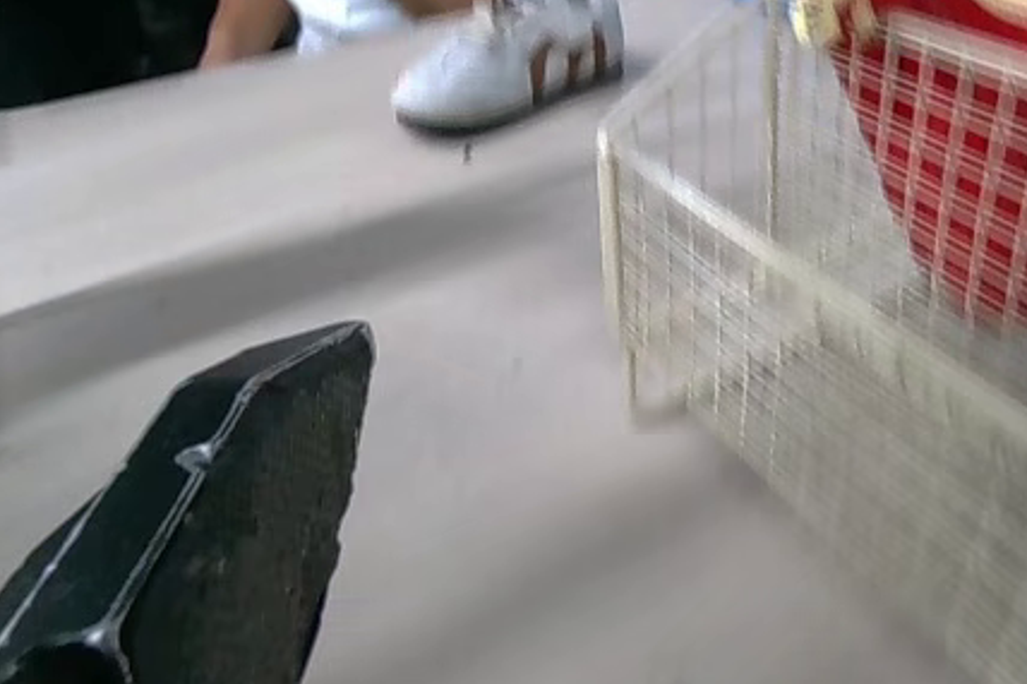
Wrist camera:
Query: Set the gripper width for the laced large shoe at pixel column 533, row 49: how wide is it?
A) 4 centimetres
B) 7 centimetres
Result: B) 7 centimetres
Query: Please report the distance between the lens and the laced large shoe at pixel column 533, row 49.
A) 103 centimetres
B) 54 centimetres
Result: B) 54 centimetres
